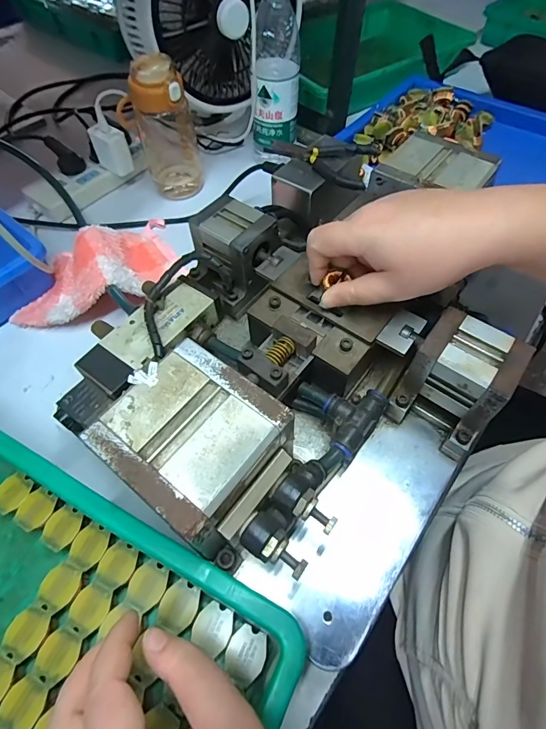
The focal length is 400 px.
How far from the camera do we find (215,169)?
616 millimetres

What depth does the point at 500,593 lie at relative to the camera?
9.56 inches

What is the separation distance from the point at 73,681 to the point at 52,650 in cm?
9.5

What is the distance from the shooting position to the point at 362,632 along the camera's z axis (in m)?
0.265

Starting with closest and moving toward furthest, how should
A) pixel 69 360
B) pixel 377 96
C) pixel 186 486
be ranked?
pixel 186 486
pixel 69 360
pixel 377 96

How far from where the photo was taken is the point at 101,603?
299 mm

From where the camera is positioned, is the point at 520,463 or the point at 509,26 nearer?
the point at 520,463

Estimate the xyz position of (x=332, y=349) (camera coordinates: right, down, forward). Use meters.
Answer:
(0.047, -0.013, 0.314)

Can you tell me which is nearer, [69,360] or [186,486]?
[186,486]

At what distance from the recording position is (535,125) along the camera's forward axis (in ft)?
1.986

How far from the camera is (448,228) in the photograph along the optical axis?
9.93 inches

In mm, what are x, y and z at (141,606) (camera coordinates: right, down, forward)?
(-93, 170, 296)

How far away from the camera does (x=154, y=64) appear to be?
1.453ft

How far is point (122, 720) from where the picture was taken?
0.181m

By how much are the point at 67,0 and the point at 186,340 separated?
87.1 cm

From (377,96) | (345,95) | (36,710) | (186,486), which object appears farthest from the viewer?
(377,96)

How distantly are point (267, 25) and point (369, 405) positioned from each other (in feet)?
1.554

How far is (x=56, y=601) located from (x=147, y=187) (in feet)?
1.703

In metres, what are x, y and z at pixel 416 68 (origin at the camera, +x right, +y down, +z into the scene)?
(0.243, -0.502, 0.652)

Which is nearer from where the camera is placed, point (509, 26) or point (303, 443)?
point (303, 443)

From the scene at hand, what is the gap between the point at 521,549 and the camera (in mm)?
255

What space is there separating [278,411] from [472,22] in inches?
53.75

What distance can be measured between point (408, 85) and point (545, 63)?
0.197 metres
